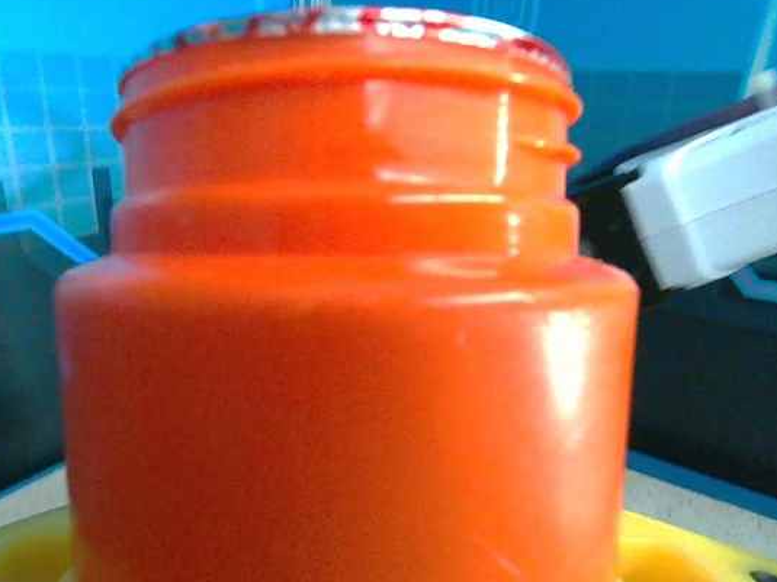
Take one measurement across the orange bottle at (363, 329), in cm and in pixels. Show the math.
Actual size ≈ 5.2 cm
Opposite edges: (58, 329), (635, 329)
Size in pixels = 635 - 58 = 577 px
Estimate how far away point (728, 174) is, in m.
0.215
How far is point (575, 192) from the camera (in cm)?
24.4
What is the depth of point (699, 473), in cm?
61.3
